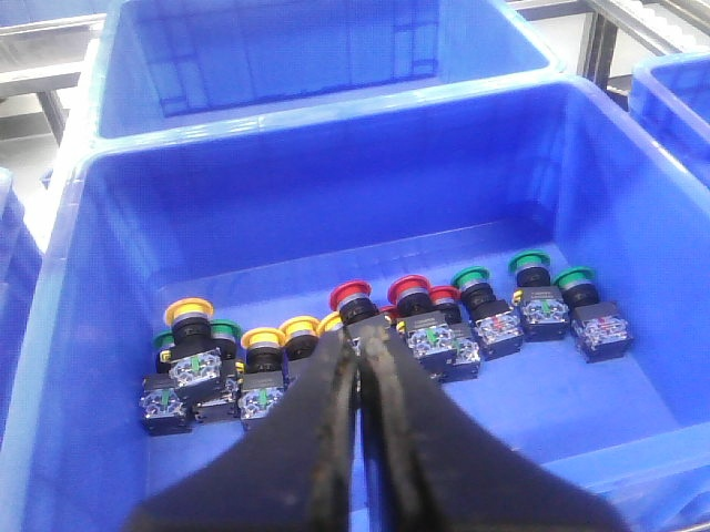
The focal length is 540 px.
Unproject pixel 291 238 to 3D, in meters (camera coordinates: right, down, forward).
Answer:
(-0.062, -0.002, 0.520)

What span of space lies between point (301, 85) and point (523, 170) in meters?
0.366

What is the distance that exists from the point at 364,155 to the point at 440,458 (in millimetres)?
413

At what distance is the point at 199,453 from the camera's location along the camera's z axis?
41.1 cm

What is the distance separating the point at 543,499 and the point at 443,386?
0.409 metres

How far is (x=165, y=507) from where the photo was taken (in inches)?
2.31

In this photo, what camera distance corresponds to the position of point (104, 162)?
0.420 m

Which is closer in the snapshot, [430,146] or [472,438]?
[472,438]

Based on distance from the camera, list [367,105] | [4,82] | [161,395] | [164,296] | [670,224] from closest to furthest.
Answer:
[670,224] < [161,395] < [367,105] < [164,296] < [4,82]

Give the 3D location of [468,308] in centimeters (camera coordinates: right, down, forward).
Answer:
(9.7, 5.8, 47.1)

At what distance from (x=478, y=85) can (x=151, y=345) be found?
35.9 cm

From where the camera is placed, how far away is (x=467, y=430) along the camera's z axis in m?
0.080

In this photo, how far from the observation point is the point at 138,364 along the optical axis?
0.429 metres

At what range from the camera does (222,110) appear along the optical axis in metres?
0.754

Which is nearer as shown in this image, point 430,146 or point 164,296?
point 430,146

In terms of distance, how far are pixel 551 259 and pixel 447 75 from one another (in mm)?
337

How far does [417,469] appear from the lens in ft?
0.231

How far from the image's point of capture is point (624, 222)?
1.405ft

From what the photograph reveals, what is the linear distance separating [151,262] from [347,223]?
0.600 feet

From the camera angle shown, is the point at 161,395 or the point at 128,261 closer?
the point at 161,395

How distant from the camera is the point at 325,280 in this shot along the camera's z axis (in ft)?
1.718

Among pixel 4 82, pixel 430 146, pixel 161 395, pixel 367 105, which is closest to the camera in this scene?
pixel 161 395

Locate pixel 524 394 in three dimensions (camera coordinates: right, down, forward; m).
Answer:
(0.133, 0.121, 0.432)
